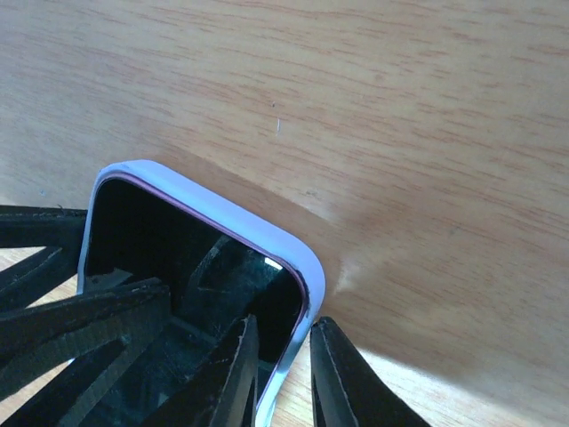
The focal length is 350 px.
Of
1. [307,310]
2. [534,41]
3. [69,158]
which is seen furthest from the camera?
[69,158]

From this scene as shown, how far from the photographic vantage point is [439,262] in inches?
3.27

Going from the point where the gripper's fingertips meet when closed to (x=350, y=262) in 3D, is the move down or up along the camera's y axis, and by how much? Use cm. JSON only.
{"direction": "up", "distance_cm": 2.0}

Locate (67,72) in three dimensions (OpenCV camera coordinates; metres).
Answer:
(-0.069, -0.045, 0.111)

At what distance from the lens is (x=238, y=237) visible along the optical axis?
0.296 ft

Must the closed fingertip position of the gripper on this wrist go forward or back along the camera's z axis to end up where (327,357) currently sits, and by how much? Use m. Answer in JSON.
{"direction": "back", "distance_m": 0.027}

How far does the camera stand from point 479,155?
0.074m

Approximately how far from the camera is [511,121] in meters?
0.070

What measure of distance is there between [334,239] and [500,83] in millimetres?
50

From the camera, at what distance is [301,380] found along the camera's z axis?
108 mm

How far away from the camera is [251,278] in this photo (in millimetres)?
92

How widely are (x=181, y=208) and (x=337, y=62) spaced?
5.4 cm

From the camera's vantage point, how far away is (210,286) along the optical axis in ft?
0.323

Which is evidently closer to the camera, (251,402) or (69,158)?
(251,402)

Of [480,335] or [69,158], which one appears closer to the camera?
[480,335]

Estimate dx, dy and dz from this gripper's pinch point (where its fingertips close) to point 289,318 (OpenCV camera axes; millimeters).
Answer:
(1, -6, -6)

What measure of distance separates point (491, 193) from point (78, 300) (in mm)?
95

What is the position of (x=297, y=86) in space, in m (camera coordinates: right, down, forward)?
(0.004, -0.030, 0.085)

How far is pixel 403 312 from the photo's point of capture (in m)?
0.090

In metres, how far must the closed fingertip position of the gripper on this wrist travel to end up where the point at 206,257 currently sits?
0.030

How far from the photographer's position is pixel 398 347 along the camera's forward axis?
93mm

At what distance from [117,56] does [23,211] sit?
2.10 inches

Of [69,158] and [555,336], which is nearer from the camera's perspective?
[555,336]

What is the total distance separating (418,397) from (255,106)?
90 mm

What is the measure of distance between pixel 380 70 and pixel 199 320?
8.3 cm

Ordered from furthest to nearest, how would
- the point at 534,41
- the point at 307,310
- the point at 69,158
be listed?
the point at 69,158
the point at 307,310
the point at 534,41

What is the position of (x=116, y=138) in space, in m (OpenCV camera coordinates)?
(-0.053, -0.023, 0.111)
